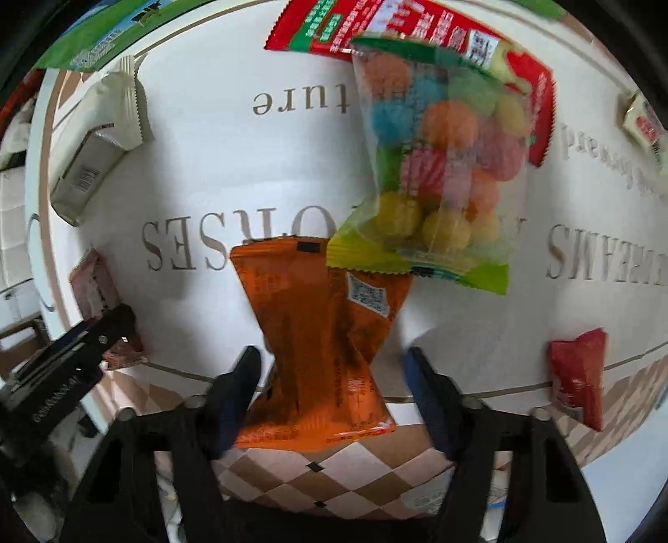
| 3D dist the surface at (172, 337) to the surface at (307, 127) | 15 centimetres |
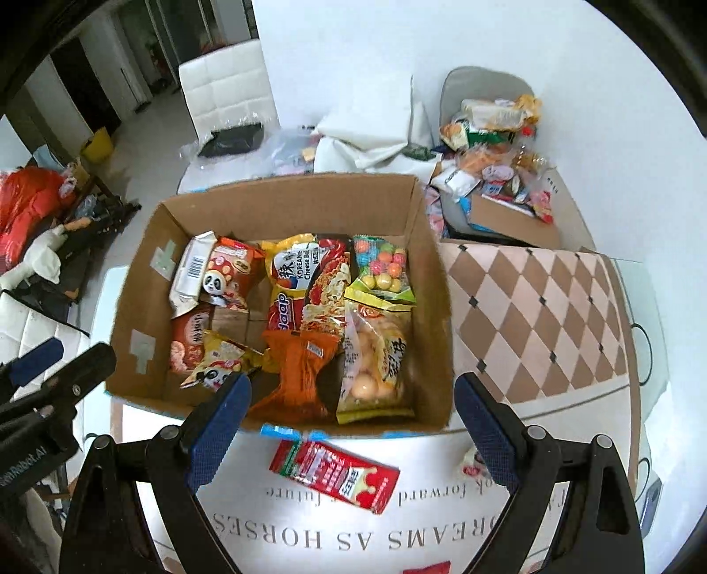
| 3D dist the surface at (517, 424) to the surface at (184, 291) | 37 centimetres |
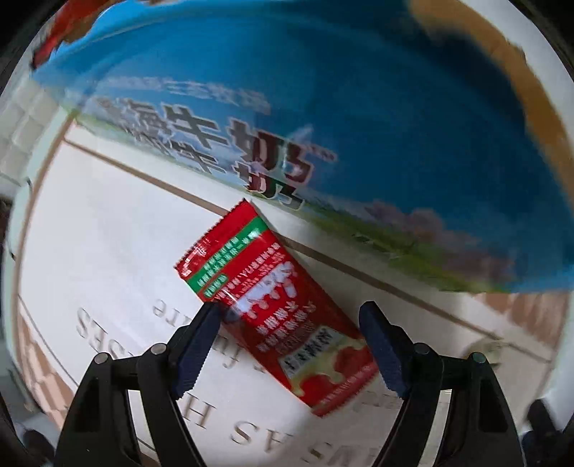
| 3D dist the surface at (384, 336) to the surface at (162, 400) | 9 centimetres |
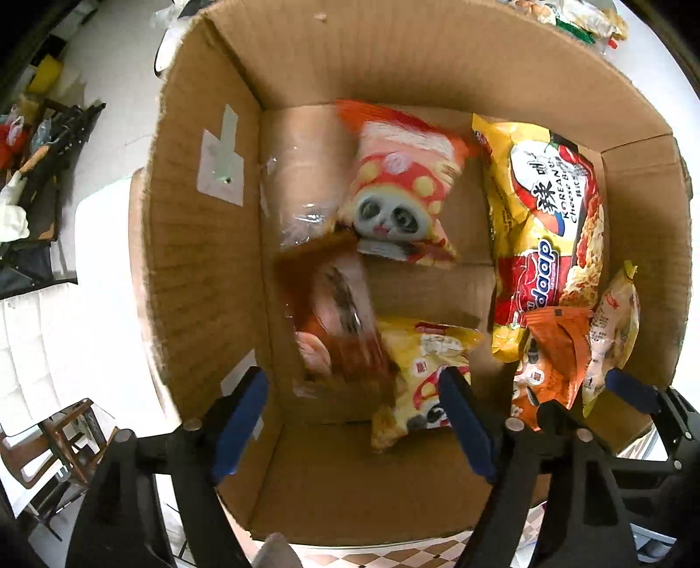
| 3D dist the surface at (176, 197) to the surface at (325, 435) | 20 centimetres |
